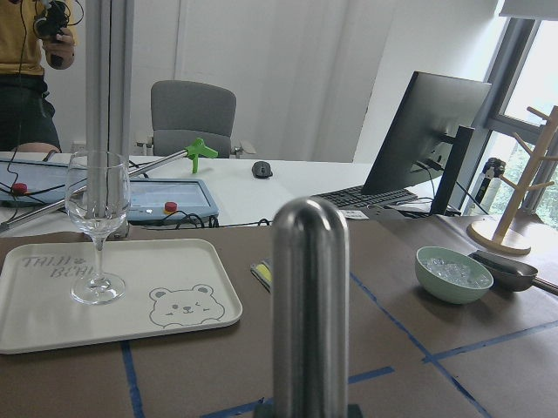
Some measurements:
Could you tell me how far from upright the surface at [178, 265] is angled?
Approximately 89 deg.
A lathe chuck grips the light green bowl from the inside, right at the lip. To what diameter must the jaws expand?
Approximately 0.124 meters.
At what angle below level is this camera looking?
Approximately 24 deg.
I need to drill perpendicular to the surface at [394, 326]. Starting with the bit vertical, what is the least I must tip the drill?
Approximately 0 deg.
